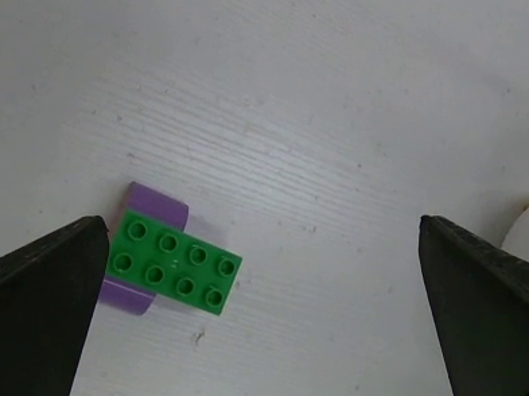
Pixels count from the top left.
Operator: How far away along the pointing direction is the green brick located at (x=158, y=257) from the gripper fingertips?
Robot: 0.044 m
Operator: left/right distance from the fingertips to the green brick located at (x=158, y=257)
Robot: 0.052 m to the left
